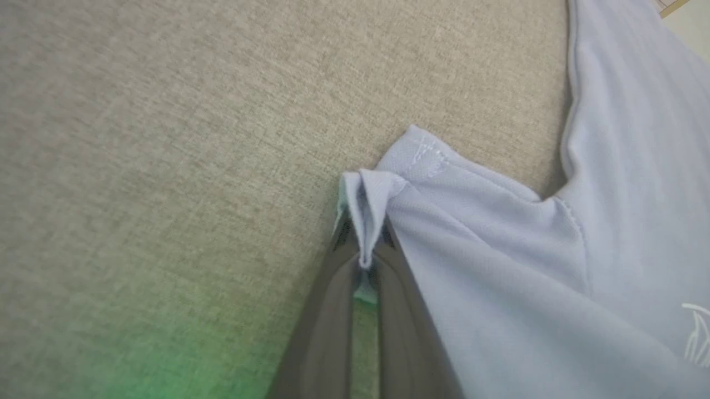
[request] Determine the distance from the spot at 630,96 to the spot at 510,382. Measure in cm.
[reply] roughly 16.3 cm
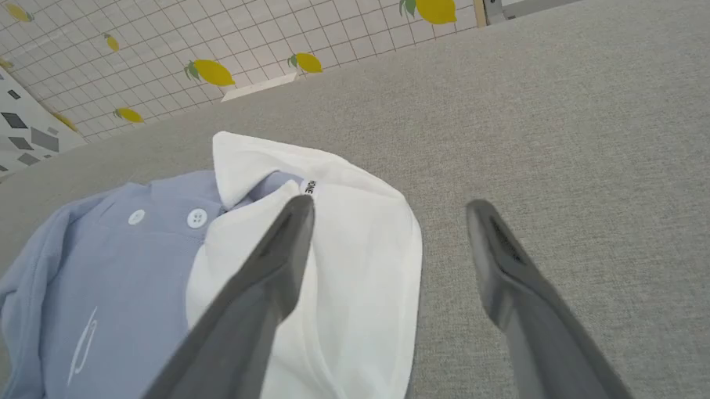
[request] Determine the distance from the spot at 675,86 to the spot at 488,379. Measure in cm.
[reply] roughly 22.8 cm
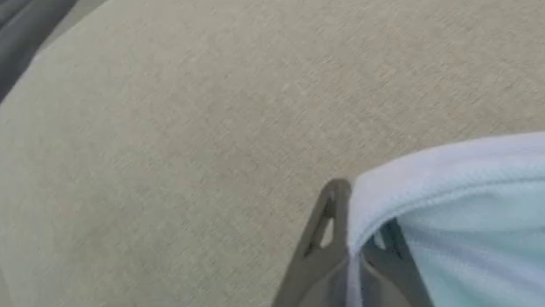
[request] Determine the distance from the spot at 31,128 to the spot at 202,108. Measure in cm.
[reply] roughly 18.3 cm
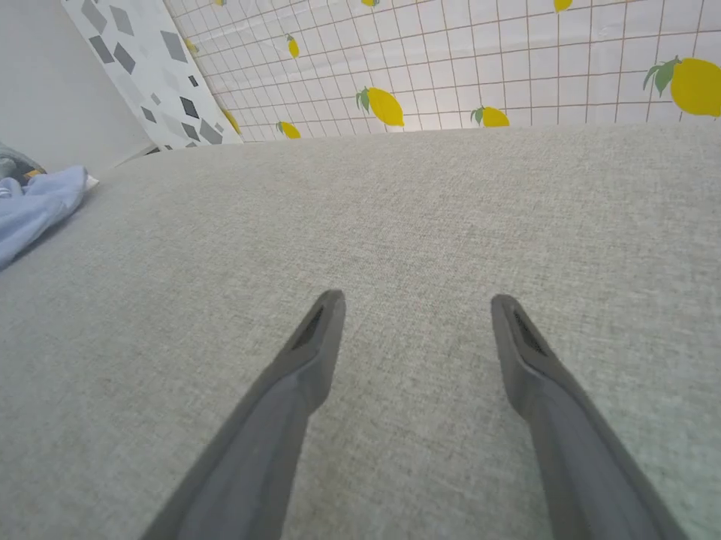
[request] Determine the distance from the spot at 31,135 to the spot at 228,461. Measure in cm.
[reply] roughly 202.9 cm
